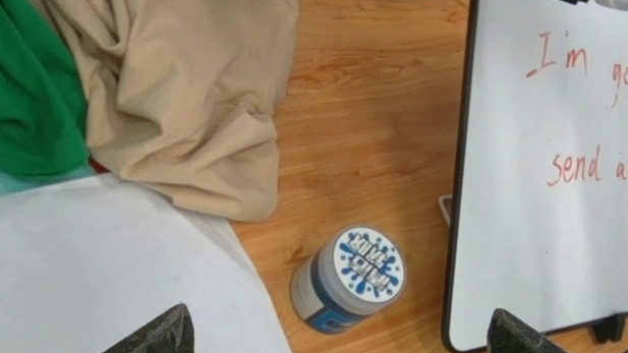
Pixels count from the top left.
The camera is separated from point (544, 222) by 55cm.
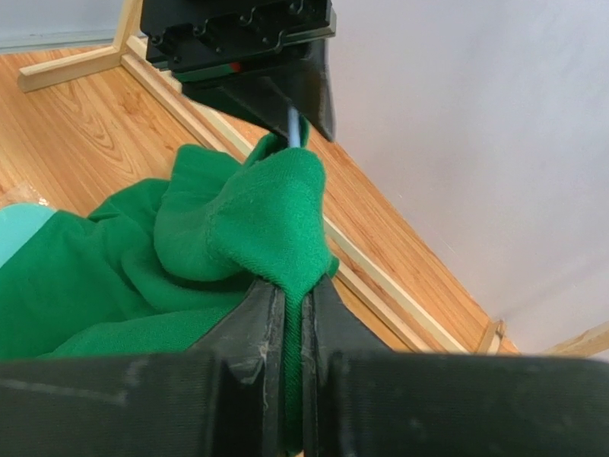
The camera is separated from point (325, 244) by 14cm.
